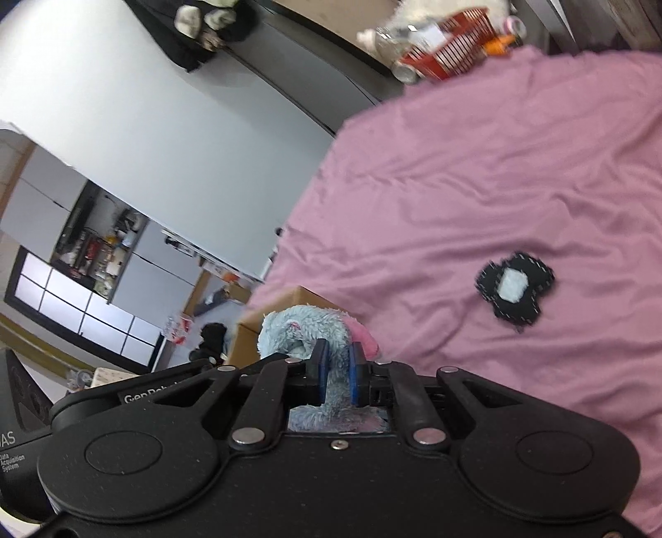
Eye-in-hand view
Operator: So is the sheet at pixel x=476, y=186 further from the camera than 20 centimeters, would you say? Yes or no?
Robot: yes
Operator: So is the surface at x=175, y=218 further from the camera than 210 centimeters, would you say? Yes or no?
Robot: no
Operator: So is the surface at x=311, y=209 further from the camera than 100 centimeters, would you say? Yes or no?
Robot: no
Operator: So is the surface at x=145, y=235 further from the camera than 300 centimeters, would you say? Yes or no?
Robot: no
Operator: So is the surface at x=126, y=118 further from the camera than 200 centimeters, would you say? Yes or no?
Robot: no
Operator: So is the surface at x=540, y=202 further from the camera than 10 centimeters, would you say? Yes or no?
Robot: yes
